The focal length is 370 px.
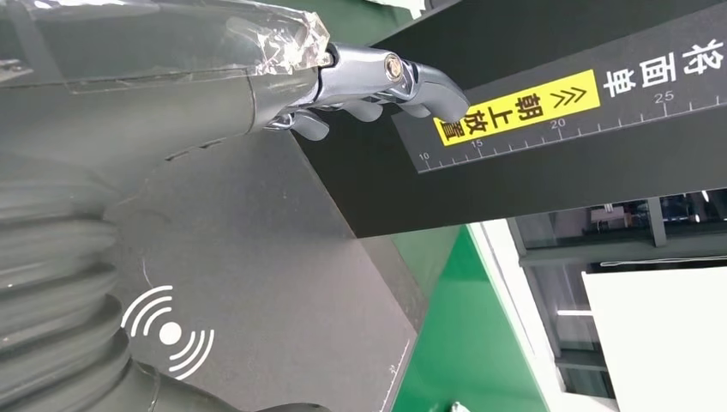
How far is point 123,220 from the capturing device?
193 millimetres

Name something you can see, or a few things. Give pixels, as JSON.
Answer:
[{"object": "yellow label", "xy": [513, 107]}]
